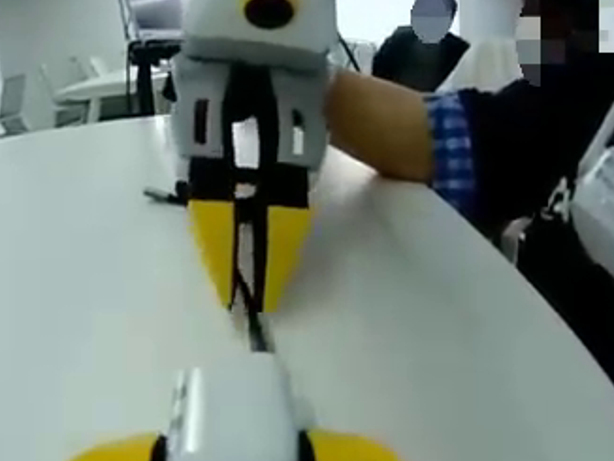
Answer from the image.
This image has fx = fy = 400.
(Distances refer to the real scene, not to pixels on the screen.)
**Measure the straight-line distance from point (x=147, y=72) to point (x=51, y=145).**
It's about 417 mm.

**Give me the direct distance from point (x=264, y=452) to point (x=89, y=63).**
Around 3576 mm, point to point.

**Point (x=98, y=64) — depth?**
2937 mm.

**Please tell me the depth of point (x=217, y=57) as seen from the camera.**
Around 184 mm.

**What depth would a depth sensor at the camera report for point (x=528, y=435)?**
Somewhere near 127 mm.

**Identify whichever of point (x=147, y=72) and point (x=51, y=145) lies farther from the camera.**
That would be point (x=147, y=72).

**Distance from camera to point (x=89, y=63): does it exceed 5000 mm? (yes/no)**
no

